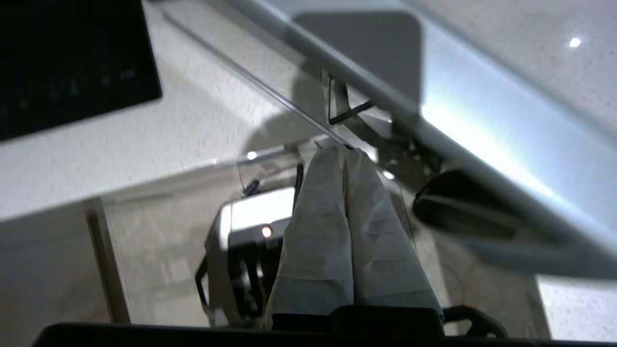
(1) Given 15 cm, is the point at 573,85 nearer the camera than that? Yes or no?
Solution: No
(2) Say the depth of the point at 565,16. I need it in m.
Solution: About 0.368 m from the camera.
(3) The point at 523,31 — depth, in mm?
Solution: Its depth is about 372 mm.
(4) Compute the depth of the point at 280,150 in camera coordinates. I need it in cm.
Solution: Around 39.2 cm.
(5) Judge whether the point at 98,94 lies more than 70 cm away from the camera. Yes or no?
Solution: No
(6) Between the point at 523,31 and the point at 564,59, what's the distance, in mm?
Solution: About 59 mm.
